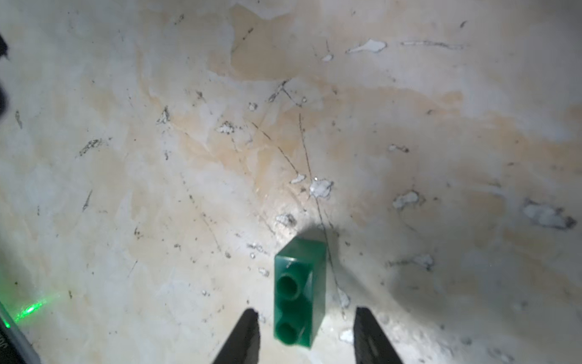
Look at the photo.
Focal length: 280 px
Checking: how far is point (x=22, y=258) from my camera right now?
Estimated at 0.198 m.
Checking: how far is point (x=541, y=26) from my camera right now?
Estimated at 0.085 m.
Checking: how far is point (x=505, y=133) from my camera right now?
Estimated at 0.093 m.
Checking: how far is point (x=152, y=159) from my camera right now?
Estimated at 0.148 m.
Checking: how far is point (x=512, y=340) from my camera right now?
Estimated at 0.101 m.
